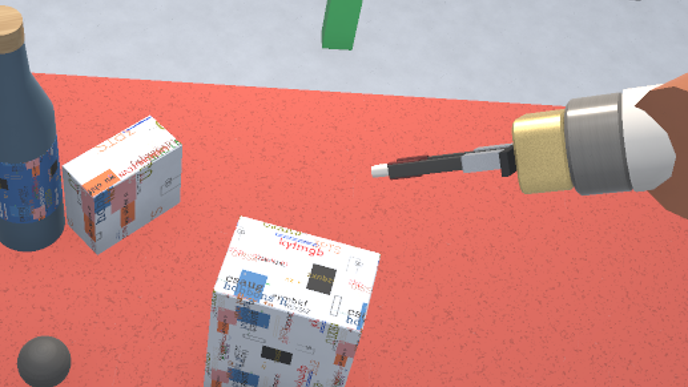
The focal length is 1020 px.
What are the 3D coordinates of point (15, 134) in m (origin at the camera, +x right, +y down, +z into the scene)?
(-0.240, -0.043, 0.736)

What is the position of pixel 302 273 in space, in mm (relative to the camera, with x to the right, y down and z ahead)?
(-28, 53, 685)

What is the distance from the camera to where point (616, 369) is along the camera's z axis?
0.86m

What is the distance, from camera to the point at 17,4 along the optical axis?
84.58 inches

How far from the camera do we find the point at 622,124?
725 millimetres

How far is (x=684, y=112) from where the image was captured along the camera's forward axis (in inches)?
27.14

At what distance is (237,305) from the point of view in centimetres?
67.1

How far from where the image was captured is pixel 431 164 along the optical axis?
2.599 ft

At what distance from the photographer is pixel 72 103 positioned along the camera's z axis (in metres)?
0.95

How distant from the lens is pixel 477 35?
230.4cm

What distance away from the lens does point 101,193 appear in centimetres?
79.7
